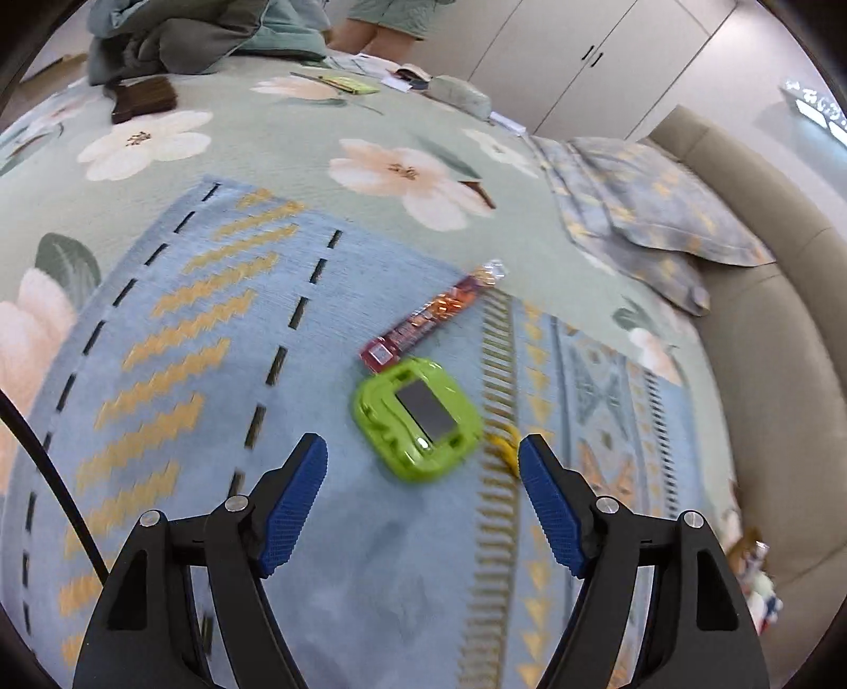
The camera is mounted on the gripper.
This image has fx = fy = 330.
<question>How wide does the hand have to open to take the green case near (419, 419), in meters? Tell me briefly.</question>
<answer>The green case near (419, 419) is roughly 0.061 m across.</answer>
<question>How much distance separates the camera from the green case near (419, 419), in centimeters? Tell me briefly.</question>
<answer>The distance between the lens and the green case near (419, 419) is 17.5 cm.</answer>
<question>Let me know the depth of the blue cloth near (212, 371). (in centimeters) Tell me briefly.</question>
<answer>The distance from the camera to the blue cloth near (212, 371) is 15.5 cm.</answer>
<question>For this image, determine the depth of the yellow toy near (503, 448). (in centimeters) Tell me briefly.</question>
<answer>Looking through the camera, the yellow toy near (503, 448) is about 21.0 cm away.</answer>
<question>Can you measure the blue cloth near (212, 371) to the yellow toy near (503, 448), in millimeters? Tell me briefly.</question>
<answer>The distance from the blue cloth near (212, 371) to the yellow toy near (503, 448) is 189 mm.</answer>
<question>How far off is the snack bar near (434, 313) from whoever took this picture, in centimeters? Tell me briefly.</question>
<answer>Measured from the camera, the snack bar near (434, 313) is 22.4 cm away.</answer>
